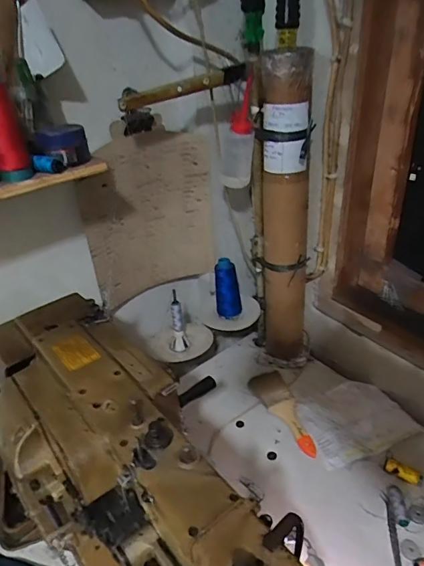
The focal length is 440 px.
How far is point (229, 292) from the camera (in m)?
0.846
